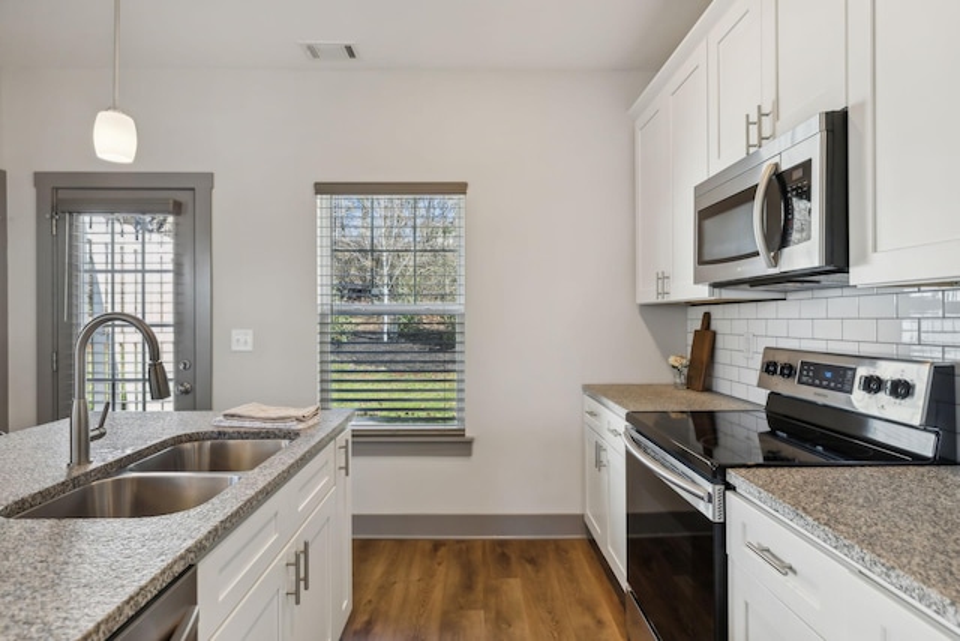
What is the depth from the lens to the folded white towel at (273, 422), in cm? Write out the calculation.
Edges: (212, 422), (317, 422)
Physical span parallel to the image plane ≈ 37.4 cm
Apparent span = 317 - 212 = 105 px
Focal length ≈ 500 px
Distance from the camera = focal length × physical span / apparent span = 500 × 37.4 / 105 = 178.1 cm
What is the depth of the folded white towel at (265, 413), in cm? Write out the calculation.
Edges: (224, 411), (317, 415)
Physical span parallel to the image plane ≈ 34.0 cm
Apparent span = √((317 - 224)² + (415 - 411)²) = 93 px
Distance from the camera = focal length × physical span / apparent span = 500 × 34.0 / 93 = 182.8 cm
